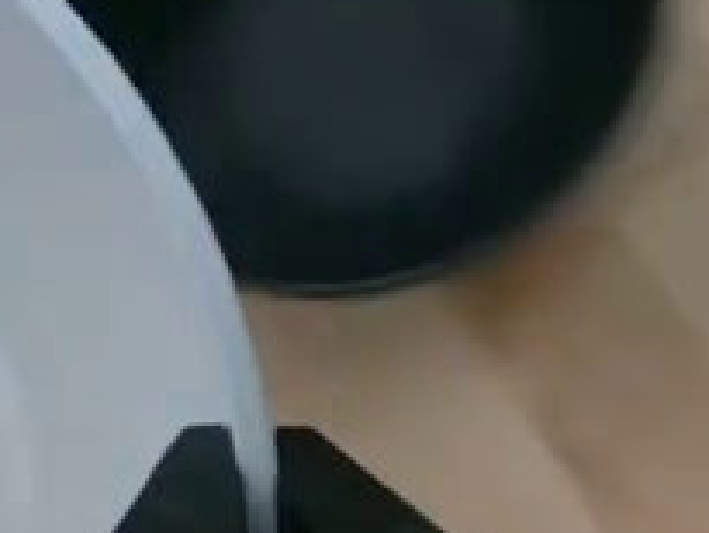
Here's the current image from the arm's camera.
depth reading for the spot at (579, 527) (millimeters) = 296
measured distance the spot at (458, 150) to the spot at (292, 479) (millimeters) = 220
range to the spot at (112, 507) (millimeters) = 123
the spot at (458, 150) depth (millimeters) = 306
camera range to the spot at (292, 479) (millimeters) = 93
